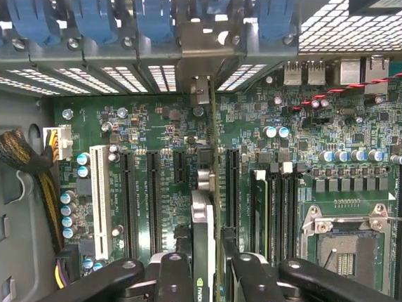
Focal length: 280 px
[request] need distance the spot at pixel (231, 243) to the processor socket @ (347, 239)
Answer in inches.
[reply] It comes to 5.9 inches.
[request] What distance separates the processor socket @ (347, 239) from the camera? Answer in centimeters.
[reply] The processor socket @ (347, 239) sits about 23.0 centimeters away.
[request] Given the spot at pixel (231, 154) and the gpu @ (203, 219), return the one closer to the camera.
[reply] The gpu @ (203, 219) is closer.
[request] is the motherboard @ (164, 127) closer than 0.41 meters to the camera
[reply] Yes
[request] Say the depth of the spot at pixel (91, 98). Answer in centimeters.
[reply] Somewhere near 20.9 centimeters.
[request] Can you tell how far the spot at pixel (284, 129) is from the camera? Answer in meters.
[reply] About 0.213 meters from the camera.
